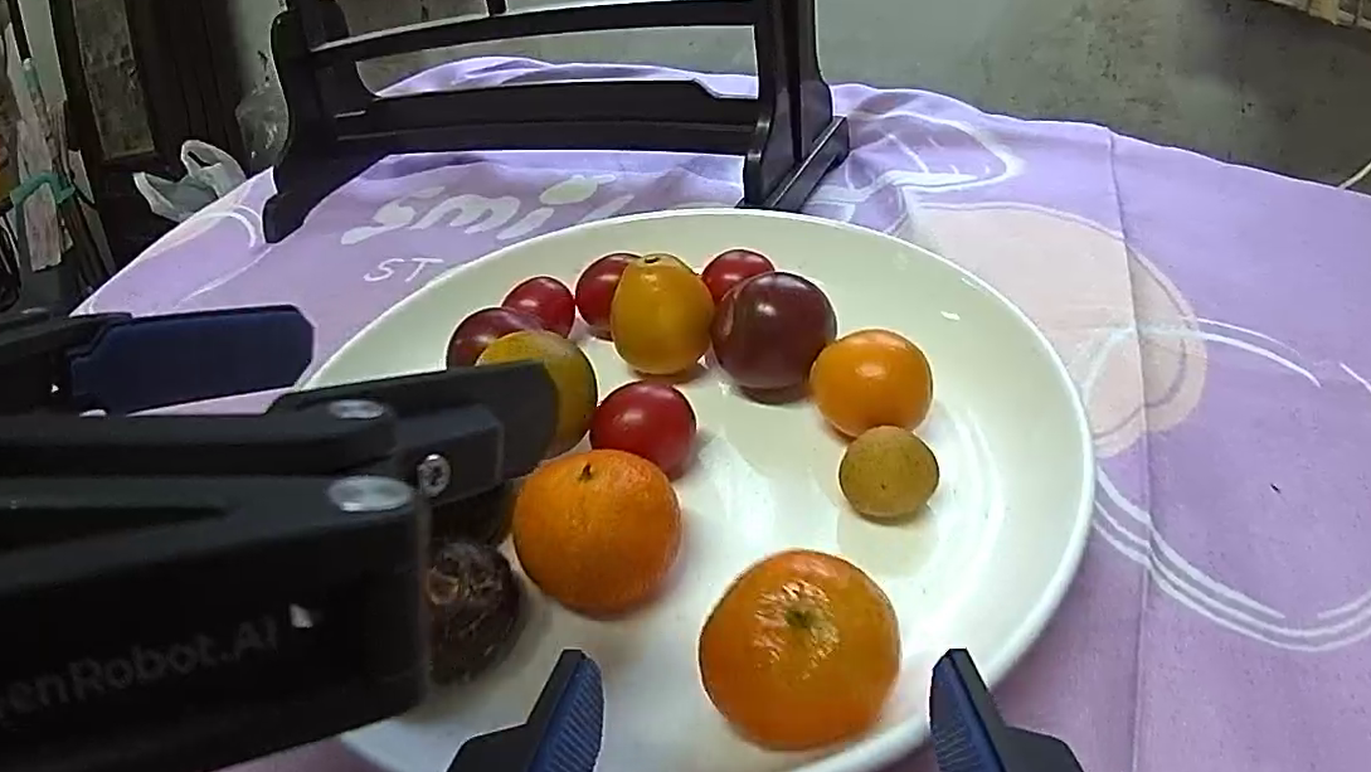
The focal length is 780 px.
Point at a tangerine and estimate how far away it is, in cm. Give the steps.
Position in the image: (802, 634)
Edge pixels: (755, 742), (846, 560)
Size in pixels = √((846 − 755)² + (742 − 560)²) = 203 px
Physical size ≈ 4.4 cm
Distance from the camera = focal length × physical size / size in pixels = 780 × 4.4 / 203 = 16.9 cm
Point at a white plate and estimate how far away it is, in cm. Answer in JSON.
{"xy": [977, 571], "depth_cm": 19.7}
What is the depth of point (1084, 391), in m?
0.247
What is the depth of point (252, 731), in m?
0.055
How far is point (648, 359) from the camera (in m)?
0.259
